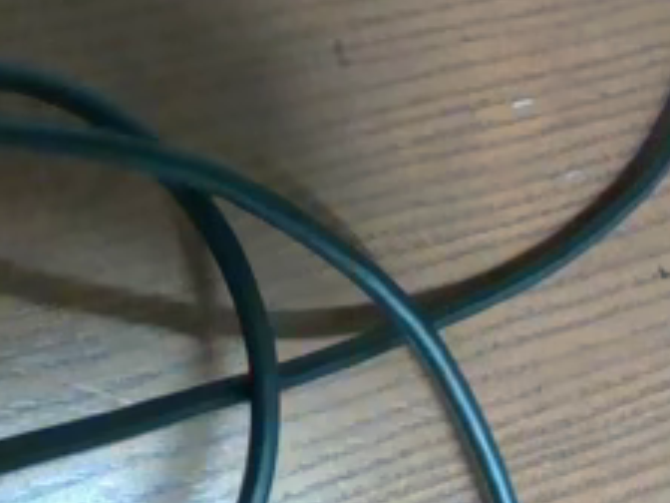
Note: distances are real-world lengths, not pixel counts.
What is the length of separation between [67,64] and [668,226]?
0.408 ft

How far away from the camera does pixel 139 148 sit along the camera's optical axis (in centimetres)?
15.8

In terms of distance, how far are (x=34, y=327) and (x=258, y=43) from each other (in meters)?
0.062

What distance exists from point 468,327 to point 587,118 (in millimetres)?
49

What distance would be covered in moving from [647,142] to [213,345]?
0.326 feet

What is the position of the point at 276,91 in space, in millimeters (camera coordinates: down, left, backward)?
(-28, 11, -172)

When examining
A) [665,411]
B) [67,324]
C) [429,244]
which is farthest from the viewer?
[665,411]

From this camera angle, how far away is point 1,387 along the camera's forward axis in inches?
6.01

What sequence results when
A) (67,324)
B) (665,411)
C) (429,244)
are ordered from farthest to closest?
(665,411) > (429,244) > (67,324)

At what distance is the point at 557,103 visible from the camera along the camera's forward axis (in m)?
0.195

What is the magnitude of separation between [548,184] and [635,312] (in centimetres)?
3.3

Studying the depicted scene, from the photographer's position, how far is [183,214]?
0.165 m

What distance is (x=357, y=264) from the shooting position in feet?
0.565

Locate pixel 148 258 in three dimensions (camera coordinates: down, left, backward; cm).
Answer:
(0.1, 3.2, -16.3)

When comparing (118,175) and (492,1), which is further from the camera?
(492,1)

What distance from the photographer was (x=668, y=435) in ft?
0.672

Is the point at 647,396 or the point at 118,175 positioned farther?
the point at 647,396

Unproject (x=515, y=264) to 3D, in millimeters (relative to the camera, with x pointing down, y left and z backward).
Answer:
(3, -34, -191)

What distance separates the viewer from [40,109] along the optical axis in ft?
0.512

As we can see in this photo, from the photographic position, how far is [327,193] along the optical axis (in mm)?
176

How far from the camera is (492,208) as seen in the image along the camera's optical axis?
7.44 inches
